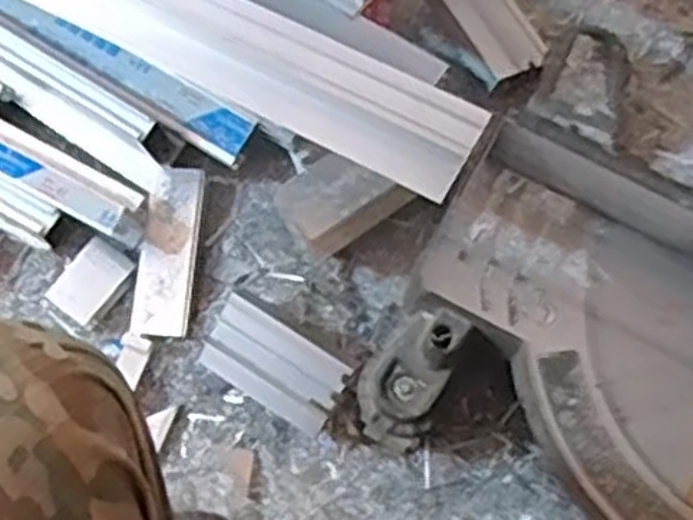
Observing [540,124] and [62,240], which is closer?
[540,124]

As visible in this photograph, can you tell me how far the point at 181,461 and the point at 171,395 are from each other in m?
0.05

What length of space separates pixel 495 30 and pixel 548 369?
31.7 centimetres

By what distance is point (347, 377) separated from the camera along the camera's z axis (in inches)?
27.69

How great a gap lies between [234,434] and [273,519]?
7.1cm

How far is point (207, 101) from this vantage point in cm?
77.5

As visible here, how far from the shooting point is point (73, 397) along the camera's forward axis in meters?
0.35

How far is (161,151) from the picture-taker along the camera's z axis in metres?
0.79

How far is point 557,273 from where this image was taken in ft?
2.11

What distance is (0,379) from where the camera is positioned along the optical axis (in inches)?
13.40

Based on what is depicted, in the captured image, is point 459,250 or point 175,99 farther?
point 175,99

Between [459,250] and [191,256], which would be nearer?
[459,250]

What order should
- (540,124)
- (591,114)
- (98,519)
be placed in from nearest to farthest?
(98,519) → (540,124) → (591,114)

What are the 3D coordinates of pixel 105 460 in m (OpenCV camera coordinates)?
(-0.087, 0.072, 0.347)

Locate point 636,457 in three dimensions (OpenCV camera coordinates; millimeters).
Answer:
(183, 125, 612)

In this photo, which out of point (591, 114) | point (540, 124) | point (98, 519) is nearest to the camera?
point (98, 519)

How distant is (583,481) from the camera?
619 millimetres

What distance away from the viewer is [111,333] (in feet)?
2.55

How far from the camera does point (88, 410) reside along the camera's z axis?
13.81 inches

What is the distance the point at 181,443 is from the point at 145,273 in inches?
5.40

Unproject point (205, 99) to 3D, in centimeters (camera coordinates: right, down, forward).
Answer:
(-11.3, -12.8, 77.4)

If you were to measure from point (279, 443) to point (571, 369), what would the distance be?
0.800 feet

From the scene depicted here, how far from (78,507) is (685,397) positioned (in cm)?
42.1
